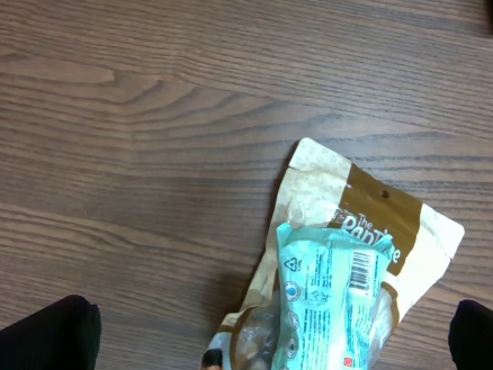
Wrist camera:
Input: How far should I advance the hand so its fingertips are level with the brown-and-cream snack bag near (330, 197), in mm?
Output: 162 mm
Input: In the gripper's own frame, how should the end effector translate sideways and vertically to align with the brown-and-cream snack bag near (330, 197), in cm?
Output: right: 4 cm; down: 5 cm
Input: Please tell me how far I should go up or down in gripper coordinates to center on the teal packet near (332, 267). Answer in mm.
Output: down: 82 mm
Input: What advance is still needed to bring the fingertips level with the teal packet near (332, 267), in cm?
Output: 12 cm
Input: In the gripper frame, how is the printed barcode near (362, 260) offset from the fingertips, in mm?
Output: right: 64 mm; down: 78 mm; forward: 128 mm
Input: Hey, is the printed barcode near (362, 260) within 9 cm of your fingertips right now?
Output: no
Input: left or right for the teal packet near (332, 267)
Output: right
